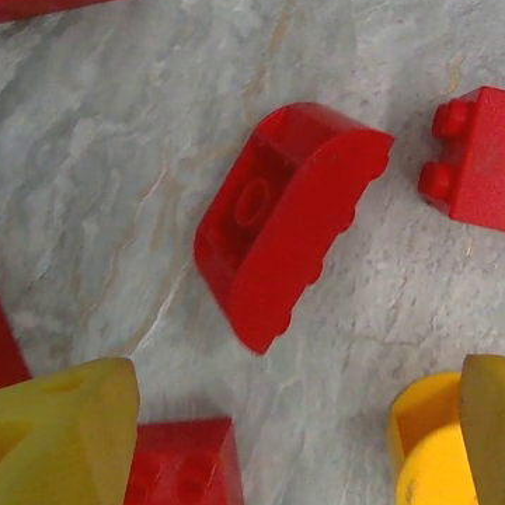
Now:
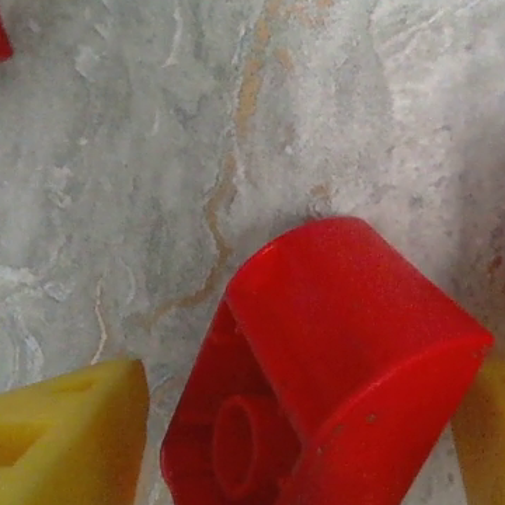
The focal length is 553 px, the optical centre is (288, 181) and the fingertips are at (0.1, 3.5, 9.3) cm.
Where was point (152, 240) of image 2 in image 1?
[207, 111]
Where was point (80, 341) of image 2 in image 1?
[147, 173]
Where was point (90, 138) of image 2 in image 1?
[181, 46]
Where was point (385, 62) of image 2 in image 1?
[355, 23]
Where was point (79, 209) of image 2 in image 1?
[165, 88]
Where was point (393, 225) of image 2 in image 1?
[350, 114]
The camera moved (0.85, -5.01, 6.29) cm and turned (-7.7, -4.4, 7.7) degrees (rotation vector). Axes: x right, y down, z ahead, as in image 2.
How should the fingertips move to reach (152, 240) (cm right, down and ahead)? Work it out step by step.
Same point in image 1: (207, 111)
Lens distortion: small
With the camera's turn undone = (207, 111) rotated by (7.7, 4.4, -7.7) degrees = (235, 44)
Disparity in y = 44 - 240 = -196 px
Pixels from centre = 44 - 181 = -137 px
Depth = (focal length · move down - pixels from centre · move ahead) / disparity = (553 · (-5.01) - (-137) · 6.29) / (-196) = (-2770.53 - (-861.73)) / (-196) = -1908.8 / (-196) = 9.7 cm
Right of the camera = (x - centre x) · depth / focal length = (152 - 288) · 9.7 / 553 = -2.4 cm
Down from the camera = (y - centre y) · depth / focal length = (240 - 181) · 9.7 / 553 = 1.0 cm
From the fingertips = (right, down, depth) - fingertips = (-2.4, 1.0, 9.7) - (0.1, 3.5, 9.3) = (-2.5, -2.5, 0.4) cm
If I closed now, would that point be between the fingertips? no
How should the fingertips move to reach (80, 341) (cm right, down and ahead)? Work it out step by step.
Same point in image 1: (147, 173)
Lens distortion: small
With the camera's turn undone = (147, 173) rotated by (7.7, 4.4, -7.7) degrees = (186, 115)
Disparity in y = 115 - 341 = -226 px
Pixels from centre = 115 - 181 = -66 px
Depth = (focal length · move down - pixels from centre · move ahead) / disparity = (553 · (-5.01) - (-66) · 6.29) / (-226) = (-2770.53 - (-415.14)) / (-226) = -2355.39 / (-226) = 10.4 cm
Right of the camera = (x - centre x) · depth / focal length = (80 - 288) · 10.4 / 553 = -3.9 cm
Down from the camera = (y - centre y) · depth / focal length = (341 - 181) · 10.4 / 553 = 3.0 cm
From the fingertips = (right, down, depth) - fingertips = (-3.9, 3.0, 10.4) - (0.1, 3.5, 9.3) = (-4.0, -0.5, 1.1) cm
If I closed now, would that point be between the fingertips? maybe
